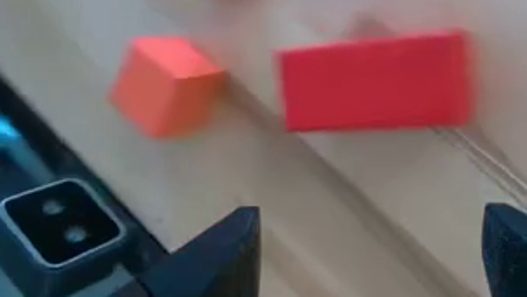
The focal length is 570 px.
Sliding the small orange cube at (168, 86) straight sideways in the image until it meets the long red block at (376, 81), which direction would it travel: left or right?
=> right
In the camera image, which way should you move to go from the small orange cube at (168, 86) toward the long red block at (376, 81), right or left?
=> right
